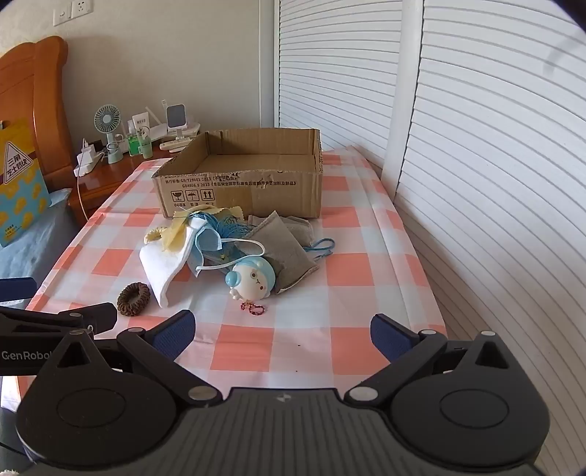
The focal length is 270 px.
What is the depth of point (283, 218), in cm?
37.9
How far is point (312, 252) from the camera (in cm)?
34.4
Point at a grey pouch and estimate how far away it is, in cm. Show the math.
Position in the image: (289, 256)
Endpoints: (256, 228), (298, 282)
Span in pixels = √((298 − 256)² + (282 − 228)²) = 68 px
True span ≈ 7.6 cm
Depth = focal length × true span / span in pixels = 270 × 7.6 / 68 = 30.2 cm
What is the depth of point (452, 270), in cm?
40.2
